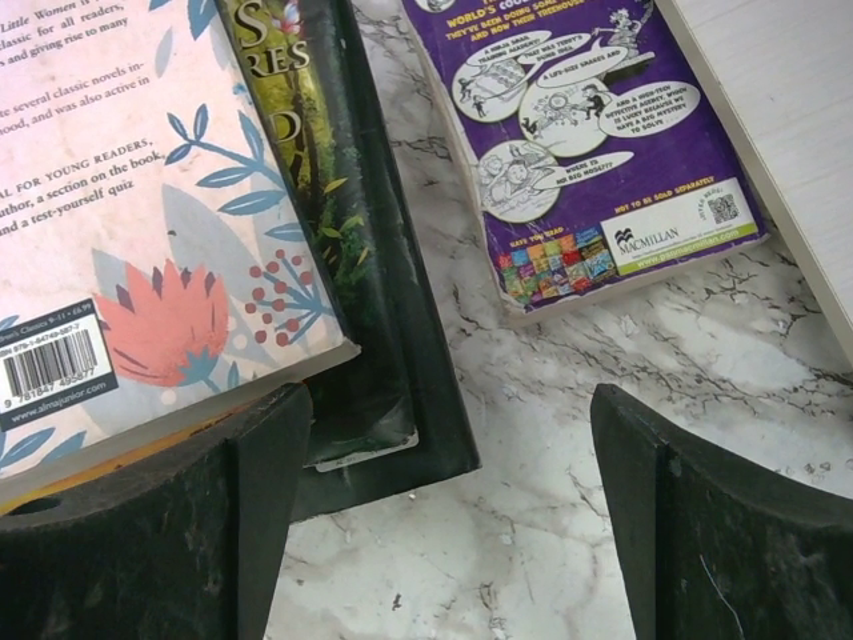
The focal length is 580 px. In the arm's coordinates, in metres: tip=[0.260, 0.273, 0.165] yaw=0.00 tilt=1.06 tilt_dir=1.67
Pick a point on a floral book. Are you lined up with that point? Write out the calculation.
Floral book: at (121, 303)
Going straight down, the gripper lands at: (506, 409)
Offset right in the image ≈ -0.073 m
Offset up in the image ≈ 0.021 m
Image right, in the arm's axes = (cos(yaw), sin(yaw)) = (cos(0.00), sin(0.00)) = (1.000, 0.000)
Image up, in the arm's axes = (-sin(yaw), cos(yaw)) = (0.000, 1.000)
Move = offset right × image right + offset up × image up = -0.073 × (1.000, 0.000) + 0.021 × (0.000, 1.000) = (-0.073, 0.021) m
Target = tip + move = (0.260, 0.273) + (-0.073, 0.021) = (0.187, 0.294) m
Distance to move = √((-0.073)² + 0.021²) = 0.076 m
Lined up (within 0.02 m)? 0.076 ≥ 0.02, so no
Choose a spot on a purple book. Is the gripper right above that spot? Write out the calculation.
Purple book: at (592, 150)
Going straight down, the gripper lands at: (506, 409)
Offset right in the image ≈ 0.047 m
Offset up in the image ≈ 0.125 m
Image right, in the arm's axes = (cos(yaw), sin(yaw)) = (cos(0.00), sin(0.00)) = (1.000, 0.000)
Image up, in the arm's axes = (-sin(yaw), cos(yaw)) = (0.000, 1.000)
Move = offset right × image right + offset up × image up = 0.047 × (1.000, 0.000) + 0.125 × (0.000, 1.000) = (0.047, 0.125) m
Target = tip + move = (0.260, 0.273) + (0.047, 0.125) = (0.307, 0.398) m
Distance to move = √(0.047² + 0.125²) = 0.134 m
Lined up (within 0.02 m)? 0.134 ≥ 0.02, so no
